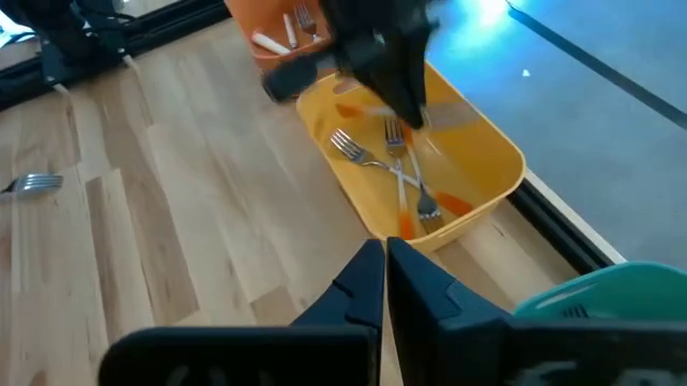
Depth to the surface at (50,205), please. (in centimetres) Number only.
Answer:
41.7
Depth to the surface at (543,117), please. (in centimetres) Number only.
Answer:
149.1
Depth to the surface at (12,330), please. (in centimetres) Number only.
Answer:
34.0
